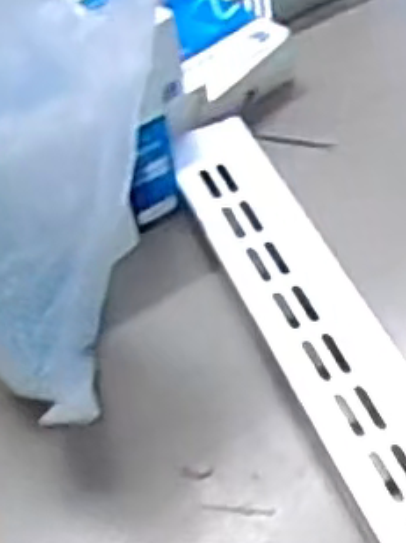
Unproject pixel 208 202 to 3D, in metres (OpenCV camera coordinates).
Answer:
(0.004, -0.050, 0.745)

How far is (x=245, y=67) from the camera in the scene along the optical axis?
0.872 meters

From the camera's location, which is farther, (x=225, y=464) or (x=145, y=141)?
(x=145, y=141)

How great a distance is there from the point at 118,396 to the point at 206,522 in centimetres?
10.4

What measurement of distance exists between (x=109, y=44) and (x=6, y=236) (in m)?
0.145

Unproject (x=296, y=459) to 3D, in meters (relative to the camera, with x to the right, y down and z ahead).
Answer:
(0.058, 0.117, 0.608)

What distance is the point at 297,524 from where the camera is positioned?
57.8 centimetres

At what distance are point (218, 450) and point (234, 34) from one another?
38.6 cm

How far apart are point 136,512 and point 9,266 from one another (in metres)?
0.195

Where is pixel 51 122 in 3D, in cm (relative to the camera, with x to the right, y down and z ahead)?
(-10.0, -9.8, 68.3)

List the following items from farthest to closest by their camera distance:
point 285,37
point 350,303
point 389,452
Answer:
1. point 285,37
2. point 350,303
3. point 389,452

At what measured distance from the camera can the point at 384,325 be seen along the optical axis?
2.141 ft

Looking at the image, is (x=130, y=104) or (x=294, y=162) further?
(x=294, y=162)

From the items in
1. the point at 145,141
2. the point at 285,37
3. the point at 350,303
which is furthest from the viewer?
the point at 285,37

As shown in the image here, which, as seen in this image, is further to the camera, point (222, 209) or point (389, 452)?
point (222, 209)

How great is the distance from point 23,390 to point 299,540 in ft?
0.663

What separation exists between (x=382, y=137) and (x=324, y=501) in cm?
35.0

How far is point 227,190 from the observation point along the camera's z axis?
75.0cm

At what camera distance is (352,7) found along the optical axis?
94.3 centimetres

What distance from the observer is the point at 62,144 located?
26.87 inches

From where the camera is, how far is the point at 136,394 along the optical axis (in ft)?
2.095

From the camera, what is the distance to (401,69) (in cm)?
88.7

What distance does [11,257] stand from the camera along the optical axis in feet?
2.228
